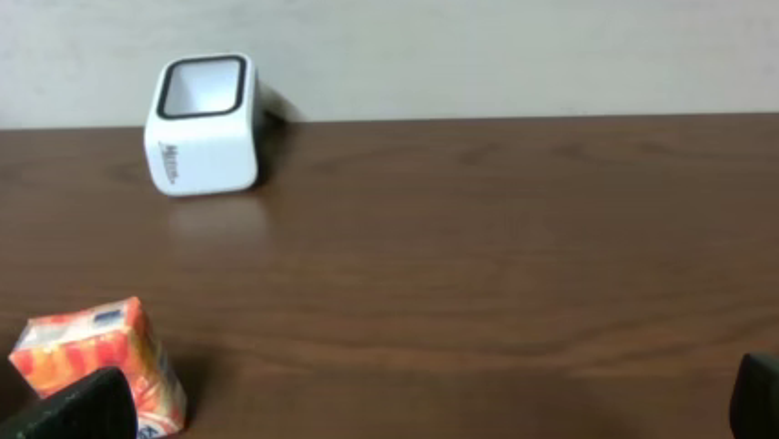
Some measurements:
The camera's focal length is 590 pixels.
Operator: Figure out the distance from the fingertips to the orange packet located at [79, 341]. Use cm. Round it. Just the number.
Robot: 22
